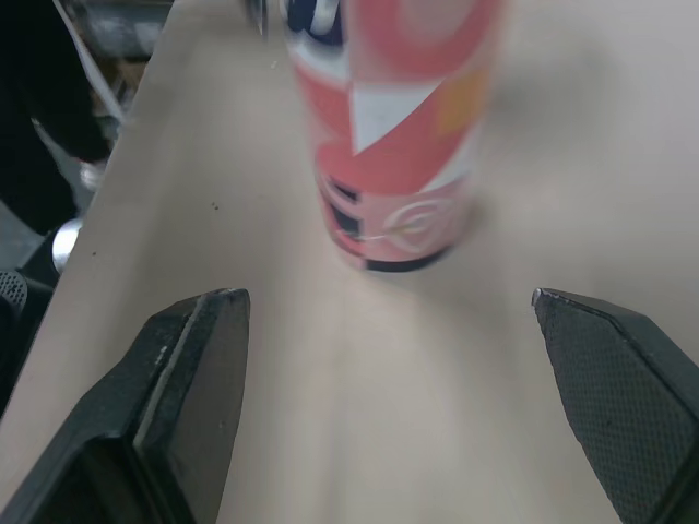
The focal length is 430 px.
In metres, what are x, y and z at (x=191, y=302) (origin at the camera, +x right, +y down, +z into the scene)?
(-0.029, 0.008, 0.080)

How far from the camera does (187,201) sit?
20.3cm

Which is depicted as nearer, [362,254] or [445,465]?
[445,465]

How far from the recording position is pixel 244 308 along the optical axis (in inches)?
3.63

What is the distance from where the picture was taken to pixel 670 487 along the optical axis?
0.197ft

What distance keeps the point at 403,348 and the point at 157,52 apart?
260mm

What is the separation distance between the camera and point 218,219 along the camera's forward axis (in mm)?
195

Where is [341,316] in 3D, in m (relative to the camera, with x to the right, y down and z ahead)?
(-0.004, 0.021, 0.166)

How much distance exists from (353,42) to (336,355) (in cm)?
10.3

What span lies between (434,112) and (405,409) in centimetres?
9.4

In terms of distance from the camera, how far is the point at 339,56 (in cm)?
10.5

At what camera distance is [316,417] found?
0.476 feet

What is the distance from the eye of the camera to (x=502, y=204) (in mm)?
187

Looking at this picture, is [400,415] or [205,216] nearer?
[400,415]

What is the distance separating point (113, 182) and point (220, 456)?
0.188 metres

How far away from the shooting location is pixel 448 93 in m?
0.112

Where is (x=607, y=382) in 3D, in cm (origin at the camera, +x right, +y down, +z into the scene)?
(4.4, 2.1, 7.3)

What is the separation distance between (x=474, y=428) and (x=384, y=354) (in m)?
0.039

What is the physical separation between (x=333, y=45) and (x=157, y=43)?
0.803 ft

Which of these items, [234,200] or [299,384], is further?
[234,200]

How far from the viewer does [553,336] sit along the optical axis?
93 mm
